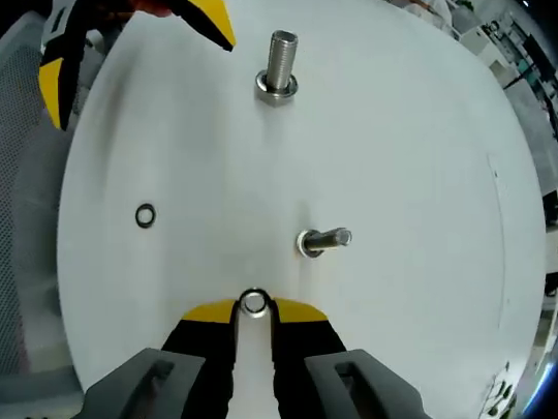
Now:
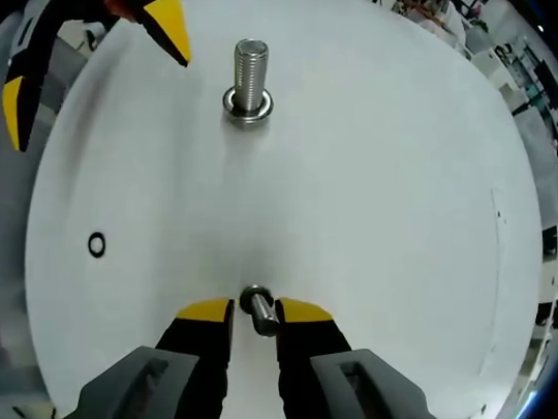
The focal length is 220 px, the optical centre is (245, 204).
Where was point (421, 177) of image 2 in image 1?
[422, 142]
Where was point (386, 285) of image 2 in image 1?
[407, 231]
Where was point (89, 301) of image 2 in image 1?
[135, 274]
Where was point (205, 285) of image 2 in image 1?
[256, 238]
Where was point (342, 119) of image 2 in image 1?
[352, 96]
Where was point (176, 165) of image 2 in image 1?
[218, 137]
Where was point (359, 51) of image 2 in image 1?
[357, 39]
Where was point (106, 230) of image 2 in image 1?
[155, 200]
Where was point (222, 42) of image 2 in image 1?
[239, 35]
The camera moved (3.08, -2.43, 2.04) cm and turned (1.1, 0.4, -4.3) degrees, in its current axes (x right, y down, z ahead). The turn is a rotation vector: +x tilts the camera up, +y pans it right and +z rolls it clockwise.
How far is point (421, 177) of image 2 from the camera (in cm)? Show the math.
In image 1: (422, 142)
Lens distortion: too large to triangulate
Depth ≈ 15.7 cm
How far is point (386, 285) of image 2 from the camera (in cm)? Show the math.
In image 1: (407, 231)
Lens distortion: too large to triangulate
Depth ≈ 13.4 cm
